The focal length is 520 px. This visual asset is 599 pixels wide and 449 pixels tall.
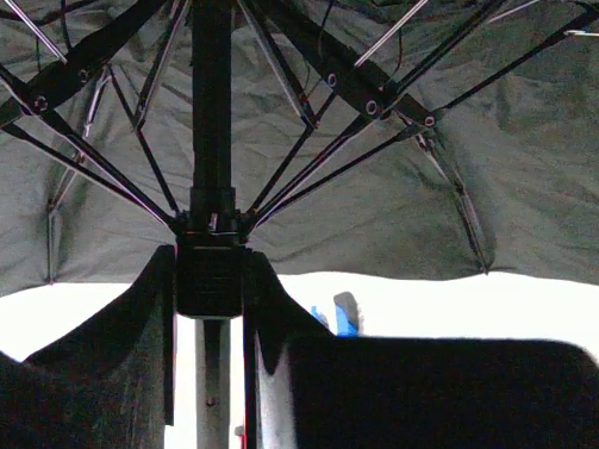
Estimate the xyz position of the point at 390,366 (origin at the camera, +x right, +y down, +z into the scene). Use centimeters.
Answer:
(0.6, 0.9, 3.4)

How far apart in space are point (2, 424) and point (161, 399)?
6.6cm

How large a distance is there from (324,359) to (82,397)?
2.9 cm

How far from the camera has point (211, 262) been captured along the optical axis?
0.132 meters

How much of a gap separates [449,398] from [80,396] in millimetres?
38

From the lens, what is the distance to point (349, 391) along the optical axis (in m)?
0.038

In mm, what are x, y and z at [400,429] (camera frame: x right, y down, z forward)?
(6, 12, 32)

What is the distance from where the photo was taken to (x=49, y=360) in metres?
0.068

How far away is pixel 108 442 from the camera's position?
0.207ft

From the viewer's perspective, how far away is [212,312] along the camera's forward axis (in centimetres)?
13.4

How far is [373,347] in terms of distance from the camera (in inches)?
1.37

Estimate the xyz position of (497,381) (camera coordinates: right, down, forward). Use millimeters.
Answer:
(12, 10, 34)

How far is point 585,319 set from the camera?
53.1 centimetres

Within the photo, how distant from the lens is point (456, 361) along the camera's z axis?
35 millimetres

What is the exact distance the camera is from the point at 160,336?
0.331 ft
